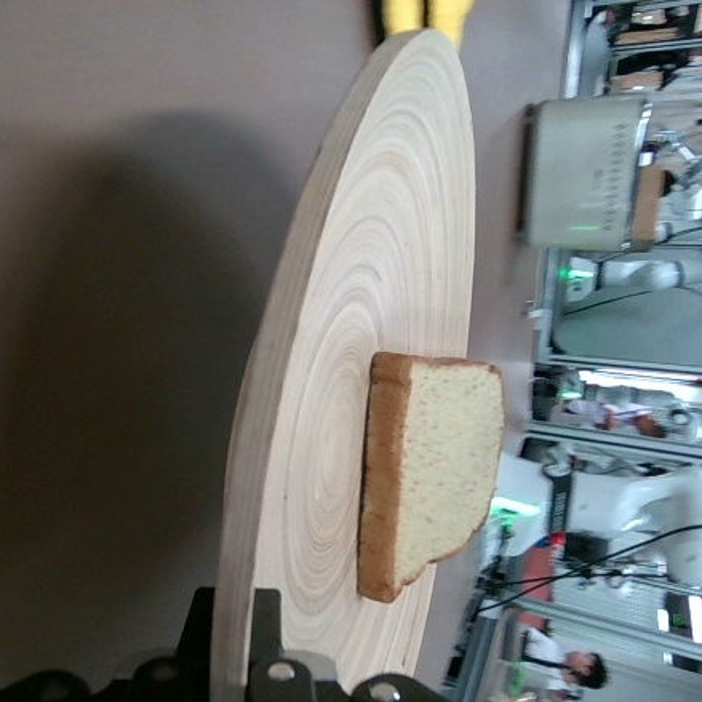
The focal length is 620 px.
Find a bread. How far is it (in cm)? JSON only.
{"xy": [435, 422], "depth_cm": 24.7}
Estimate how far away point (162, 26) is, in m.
0.217
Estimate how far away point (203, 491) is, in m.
0.281
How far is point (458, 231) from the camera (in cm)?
26.9
